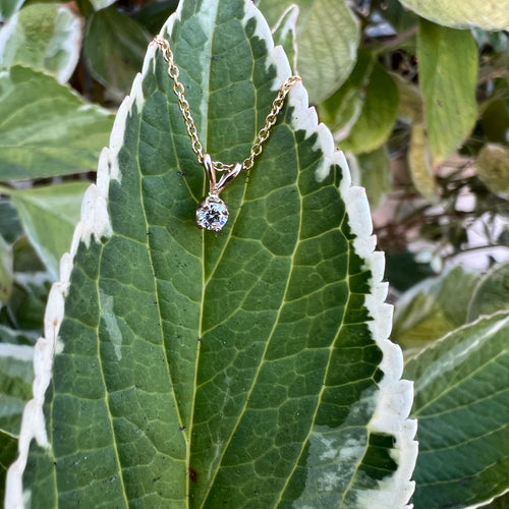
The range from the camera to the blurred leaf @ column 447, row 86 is 19 cm.
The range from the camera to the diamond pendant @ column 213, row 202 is 12 cm.
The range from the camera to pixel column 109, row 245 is 12 cm.
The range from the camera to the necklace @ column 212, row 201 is 12 cm.
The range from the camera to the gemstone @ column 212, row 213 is 13 cm.
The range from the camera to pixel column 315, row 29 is 19 cm.
